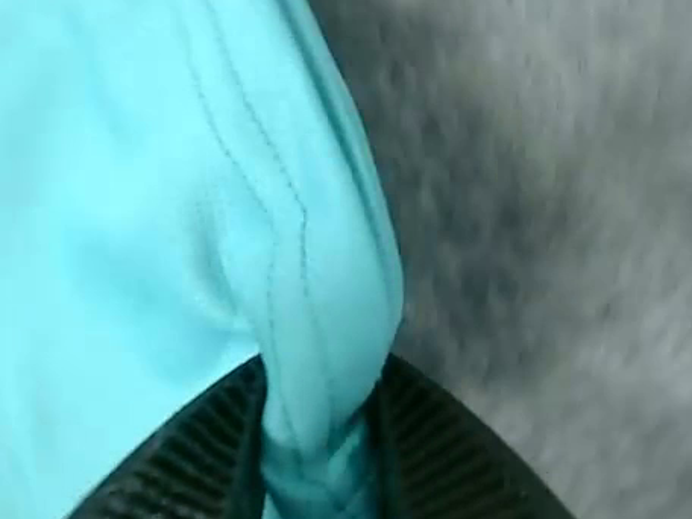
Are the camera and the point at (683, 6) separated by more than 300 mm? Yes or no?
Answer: No.
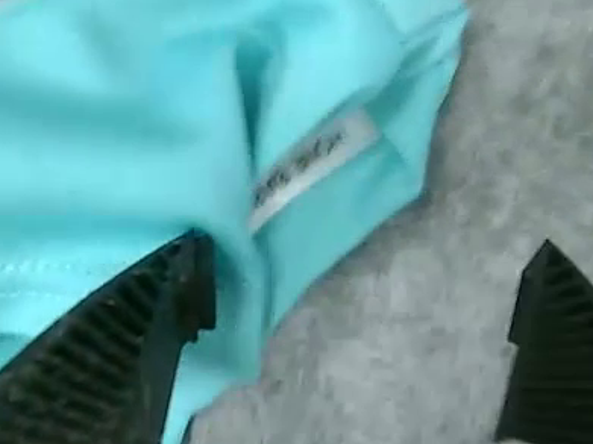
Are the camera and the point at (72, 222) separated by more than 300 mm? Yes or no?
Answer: No.
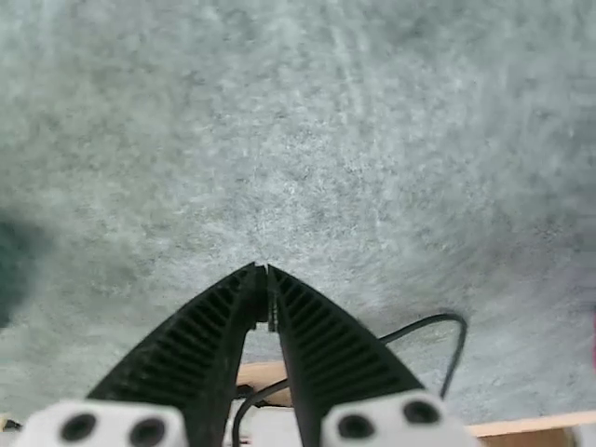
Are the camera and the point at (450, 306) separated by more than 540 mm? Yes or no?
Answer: No.
